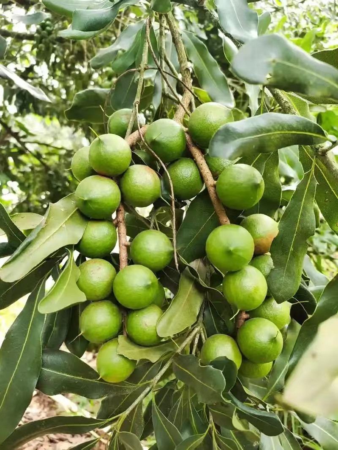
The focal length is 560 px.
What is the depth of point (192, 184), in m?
0.380
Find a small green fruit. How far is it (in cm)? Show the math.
Pixel: (240, 187)
Opposite edges: (217, 192), (263, 180)
Apparent span = √((263 − 217)² + (192 − 180)²) = 48 px
Physical span ≈ 3.0 cm
Distance = focal length × physical span / apparent span = 560 × 3.0 / 48 = 35.0 cm
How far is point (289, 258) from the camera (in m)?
0.362
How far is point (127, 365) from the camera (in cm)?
34.6
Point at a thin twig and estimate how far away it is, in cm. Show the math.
Pixel: (171, 192)
Opposite edges: (137, 105), (178, 270)
Apparent span = √((178 − 137)² + (270 − 105)²) = 170 px
Physical span ≈ 11.2 cm
Distance = focal length × physical span / apparent span = 560 × 11.2 / 170 = 36.9 cm
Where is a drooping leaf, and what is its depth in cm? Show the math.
Pixel: (292, 241)
Opposite edges: (278, 302), (311, 169)
Apparent span = √((311 − 278)² + (302 − 169)²) = 137 px
Physical span ≈ 8.9 cm
Distance = focal length × physical span / apparent span = 560 × 8.9 / 137 = 36.4 cm
